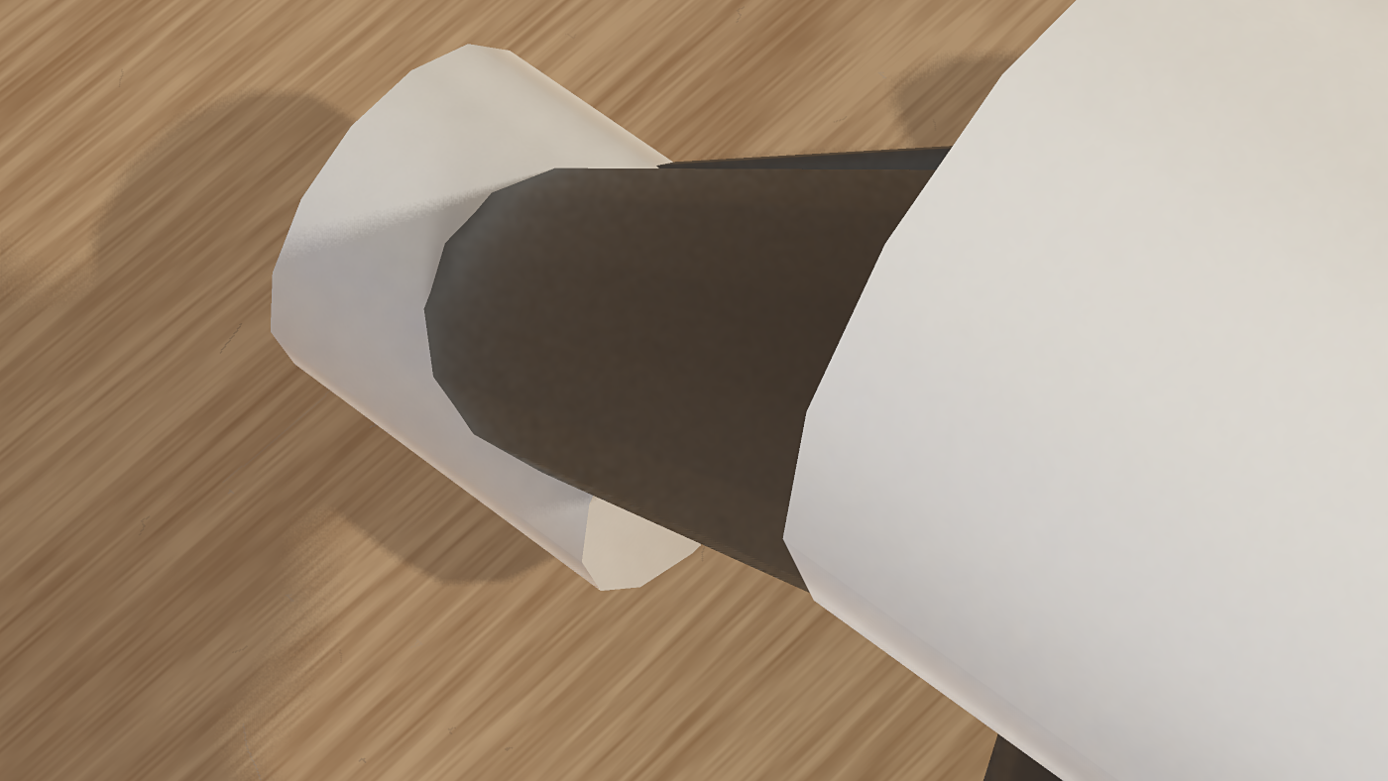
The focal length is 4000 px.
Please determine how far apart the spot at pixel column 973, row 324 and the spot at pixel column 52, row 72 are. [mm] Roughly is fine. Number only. 525
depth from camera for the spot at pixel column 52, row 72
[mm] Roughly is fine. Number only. 769
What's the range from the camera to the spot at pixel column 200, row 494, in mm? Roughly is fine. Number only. 717
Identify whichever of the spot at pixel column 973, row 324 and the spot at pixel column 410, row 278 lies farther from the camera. spot at pixel column 410, row 278
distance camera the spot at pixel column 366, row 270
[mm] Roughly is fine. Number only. 619
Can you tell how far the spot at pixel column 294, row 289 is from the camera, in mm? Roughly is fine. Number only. 627
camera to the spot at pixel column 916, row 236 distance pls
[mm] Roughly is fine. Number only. 268
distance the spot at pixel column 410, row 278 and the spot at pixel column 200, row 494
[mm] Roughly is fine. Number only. 118
